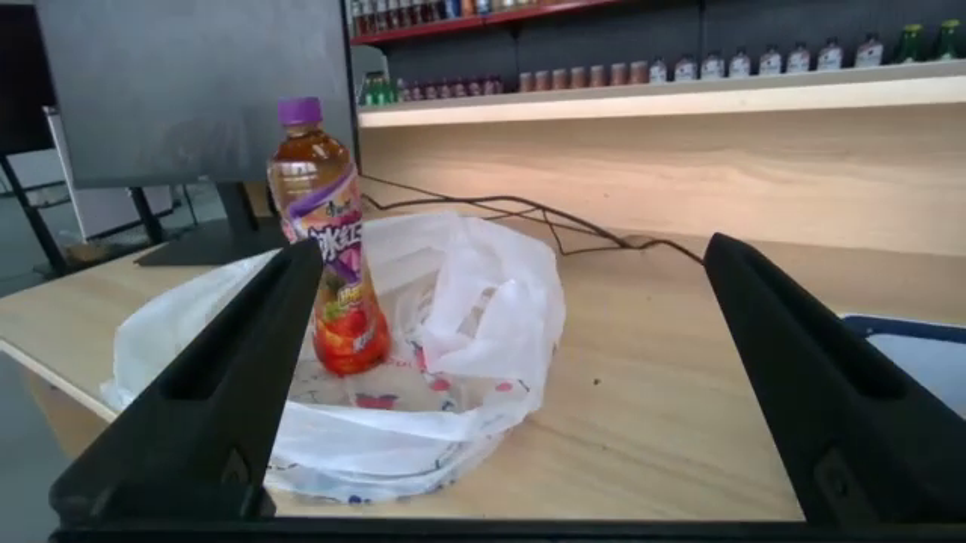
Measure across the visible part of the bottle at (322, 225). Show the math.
Real span ~ 22.6 cm
Opposite edges: (297, 98), (352, 373)
Apparent span = sqrt((352 - 297)**2 + (373 - 98)**2) = 280 px
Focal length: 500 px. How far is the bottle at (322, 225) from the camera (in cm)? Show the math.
Depth = focal length * real span / apparent span = 500 * 22.6 / 280 = 40.4 cm
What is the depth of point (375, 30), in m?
2.124
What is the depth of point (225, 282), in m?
0.444
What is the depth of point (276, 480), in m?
0.320
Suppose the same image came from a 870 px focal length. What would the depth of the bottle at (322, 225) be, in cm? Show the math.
Depth = focal length * real span / apparent span = 870 * 22.6 / 280 = 70.2 cm
